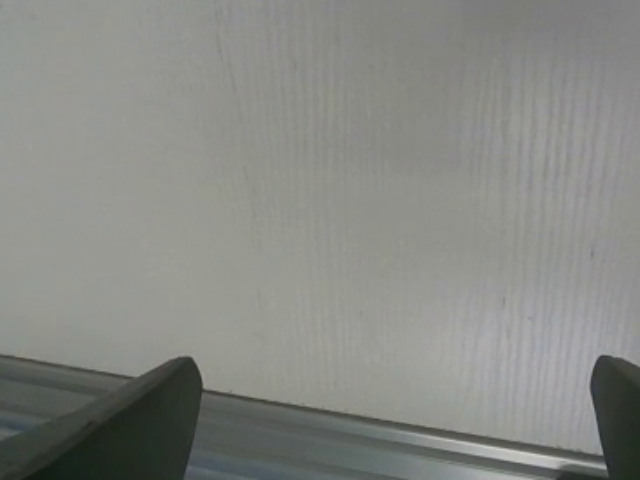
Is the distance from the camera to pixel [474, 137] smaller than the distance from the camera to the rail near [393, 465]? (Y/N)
Y.
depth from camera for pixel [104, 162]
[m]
Close to 0.346 m.
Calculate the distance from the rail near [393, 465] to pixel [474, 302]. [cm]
Roughly 12.6 cm in a straight line.
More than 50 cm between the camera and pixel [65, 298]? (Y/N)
N.
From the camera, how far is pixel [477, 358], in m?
I'd say 0.330 m.
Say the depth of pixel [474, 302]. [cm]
About 31.5 cm from the camera.
